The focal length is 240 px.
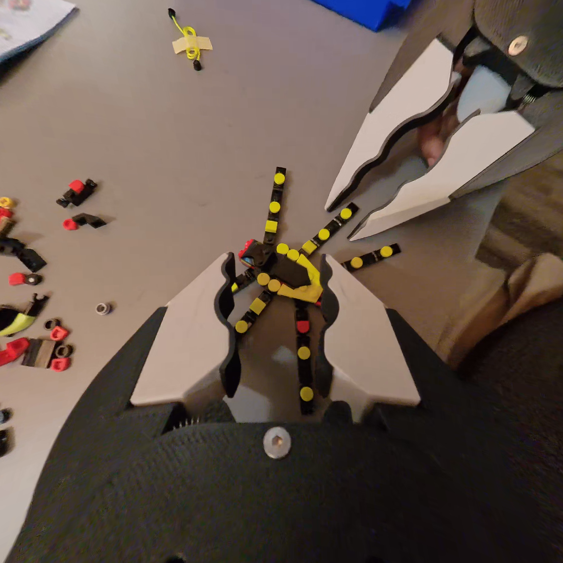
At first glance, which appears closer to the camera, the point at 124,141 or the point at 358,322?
the point at 358,322

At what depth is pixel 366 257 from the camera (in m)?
0.171

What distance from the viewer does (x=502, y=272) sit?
10.45 inches

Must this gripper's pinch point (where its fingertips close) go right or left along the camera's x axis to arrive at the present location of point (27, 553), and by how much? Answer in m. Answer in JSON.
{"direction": "left", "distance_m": 0.043}

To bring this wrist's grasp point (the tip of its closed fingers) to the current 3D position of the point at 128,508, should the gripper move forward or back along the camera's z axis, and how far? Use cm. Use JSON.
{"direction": "back", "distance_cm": 11.1}

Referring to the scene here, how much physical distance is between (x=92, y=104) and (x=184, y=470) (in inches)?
10.82

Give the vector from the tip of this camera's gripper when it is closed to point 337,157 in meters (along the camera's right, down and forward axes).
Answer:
(0.047, -0.092, 0.048)

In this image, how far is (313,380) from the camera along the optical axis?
0.508 feet

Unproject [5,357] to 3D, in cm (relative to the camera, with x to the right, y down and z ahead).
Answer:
(-16.5, 4.6, 14.1)

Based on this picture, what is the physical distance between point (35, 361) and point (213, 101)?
0.762 feet

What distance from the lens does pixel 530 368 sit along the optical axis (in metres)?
0.148

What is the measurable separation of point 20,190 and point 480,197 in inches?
14.20

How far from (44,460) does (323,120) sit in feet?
1.013

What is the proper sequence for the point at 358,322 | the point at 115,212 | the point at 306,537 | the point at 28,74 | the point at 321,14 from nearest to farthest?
the point at 306,537
the point at 358,322
the point at 115,212
the point at 28,74
the point at 321,14

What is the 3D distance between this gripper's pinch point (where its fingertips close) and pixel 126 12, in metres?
0.292

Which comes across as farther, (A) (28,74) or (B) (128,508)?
(A) (28,74)

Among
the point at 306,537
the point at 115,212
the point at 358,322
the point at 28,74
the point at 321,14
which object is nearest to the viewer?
the point at 306,537

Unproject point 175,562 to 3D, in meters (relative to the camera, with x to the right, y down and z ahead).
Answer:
(-0.017, 0.044, 0.037)

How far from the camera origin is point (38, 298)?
15.3cm

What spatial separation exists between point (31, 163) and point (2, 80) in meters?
0.089

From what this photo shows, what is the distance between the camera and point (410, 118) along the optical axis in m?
0.134

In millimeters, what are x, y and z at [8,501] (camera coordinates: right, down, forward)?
(-148, 119, 128)

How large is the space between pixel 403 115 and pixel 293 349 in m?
0.156

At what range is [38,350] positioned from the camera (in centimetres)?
14.3

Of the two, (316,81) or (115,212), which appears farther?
(316,81)

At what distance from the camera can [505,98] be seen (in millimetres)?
123

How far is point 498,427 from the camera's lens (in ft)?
0.433
